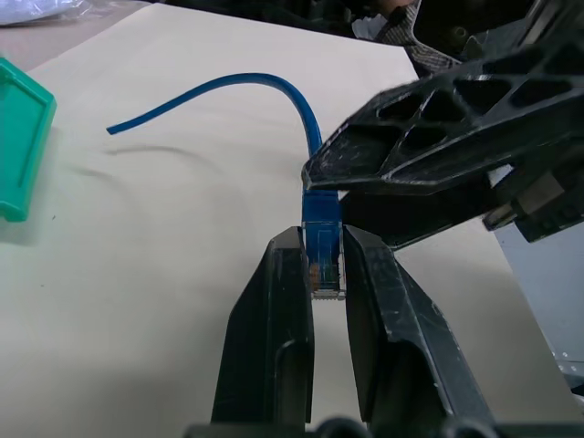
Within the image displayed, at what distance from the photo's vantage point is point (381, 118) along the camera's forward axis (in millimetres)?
86

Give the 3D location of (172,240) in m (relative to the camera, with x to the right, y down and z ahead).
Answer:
(-0.064, 0.011, 0.195)

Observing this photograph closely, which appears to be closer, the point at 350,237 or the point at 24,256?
the point at 350,237

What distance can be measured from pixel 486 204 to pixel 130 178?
0.201 meters

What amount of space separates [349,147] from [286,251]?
3.0 cm

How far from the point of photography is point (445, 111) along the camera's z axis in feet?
0.270

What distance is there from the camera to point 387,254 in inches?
3.04

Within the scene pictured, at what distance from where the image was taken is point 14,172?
0.178 metres

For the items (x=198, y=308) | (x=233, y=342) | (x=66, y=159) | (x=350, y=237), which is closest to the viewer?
(x=233, y=342)

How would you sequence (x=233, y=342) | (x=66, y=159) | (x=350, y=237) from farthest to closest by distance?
(x=66, y=159) > (x=350, y=237) > (x=233, y=342)

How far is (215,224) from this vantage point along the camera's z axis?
0.208 meters

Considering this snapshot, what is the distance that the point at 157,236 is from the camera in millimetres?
194

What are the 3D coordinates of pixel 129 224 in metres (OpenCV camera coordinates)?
(-0.090, 0.002, 0.198)

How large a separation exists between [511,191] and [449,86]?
4.5 centimetres

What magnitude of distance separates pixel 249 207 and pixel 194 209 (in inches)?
1.30

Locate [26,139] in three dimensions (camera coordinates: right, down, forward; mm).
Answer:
(-150, -46, 200)

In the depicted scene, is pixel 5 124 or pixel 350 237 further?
pixel 5 124

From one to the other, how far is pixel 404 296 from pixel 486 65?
6.3 cm

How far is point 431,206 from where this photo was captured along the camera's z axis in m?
0.111

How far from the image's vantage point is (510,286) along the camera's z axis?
213 millimetres

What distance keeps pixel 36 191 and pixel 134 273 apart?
0.296 ft

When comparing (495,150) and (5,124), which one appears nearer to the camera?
(495,150)

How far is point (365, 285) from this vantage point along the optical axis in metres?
0.070
